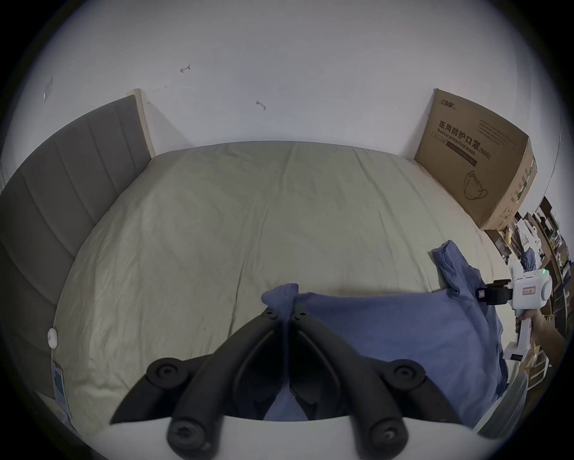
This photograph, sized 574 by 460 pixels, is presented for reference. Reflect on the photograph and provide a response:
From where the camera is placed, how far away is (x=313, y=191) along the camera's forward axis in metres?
0.43

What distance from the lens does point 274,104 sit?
24.10 inches

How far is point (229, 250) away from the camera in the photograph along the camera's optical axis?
0.29 meters

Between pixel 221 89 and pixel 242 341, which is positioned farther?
pixel 221 89

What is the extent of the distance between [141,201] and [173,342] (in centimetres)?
43.3

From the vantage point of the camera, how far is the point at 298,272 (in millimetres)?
271

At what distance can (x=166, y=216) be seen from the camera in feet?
1.13

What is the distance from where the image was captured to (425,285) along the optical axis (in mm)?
252

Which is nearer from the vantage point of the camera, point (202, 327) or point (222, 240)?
point (202, 327)

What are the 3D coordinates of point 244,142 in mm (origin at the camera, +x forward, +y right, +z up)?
(689, -194, 398)

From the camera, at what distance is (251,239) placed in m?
0.31

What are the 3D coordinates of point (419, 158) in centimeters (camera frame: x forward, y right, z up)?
(77.6, 80.9, 44.3)

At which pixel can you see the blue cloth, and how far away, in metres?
(388,342), 0.178 metres

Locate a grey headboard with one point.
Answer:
[62, 187]

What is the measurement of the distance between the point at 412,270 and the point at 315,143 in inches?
26.24

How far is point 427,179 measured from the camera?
0.61 metres

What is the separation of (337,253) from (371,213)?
166 millimetres

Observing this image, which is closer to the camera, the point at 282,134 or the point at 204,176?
the point at 204,176

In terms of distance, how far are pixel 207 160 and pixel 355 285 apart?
62.7 cm
